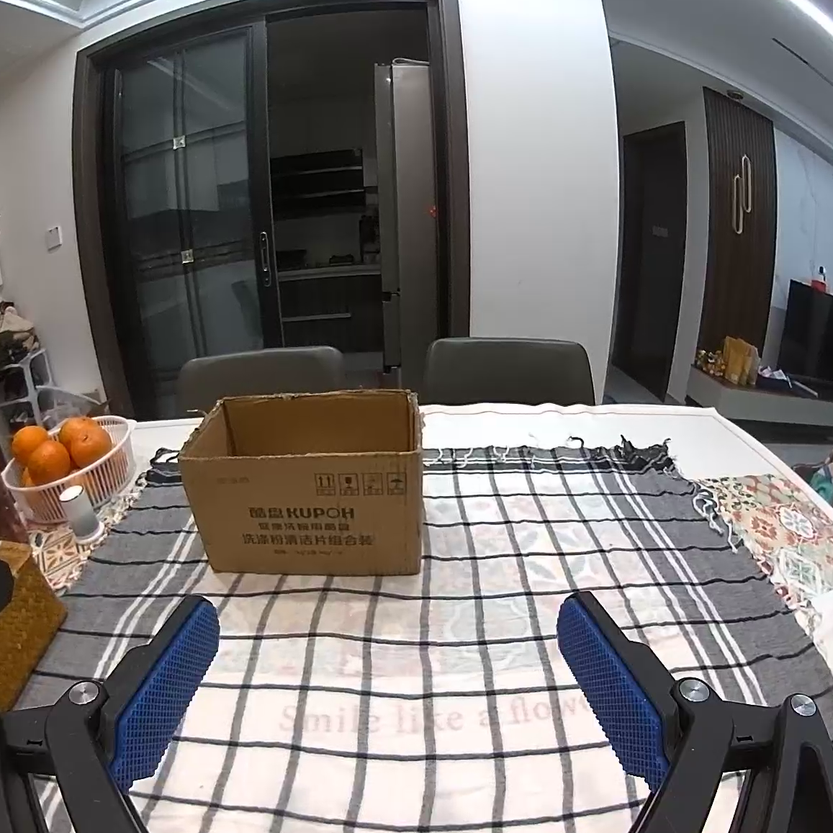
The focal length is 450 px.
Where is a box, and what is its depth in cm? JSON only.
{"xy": [293, 483], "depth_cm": 39.3}
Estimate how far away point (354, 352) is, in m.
3.52
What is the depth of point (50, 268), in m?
1.35
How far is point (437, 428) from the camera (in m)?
0.76
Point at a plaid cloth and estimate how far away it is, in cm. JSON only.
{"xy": [381, 744], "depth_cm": 29.4}
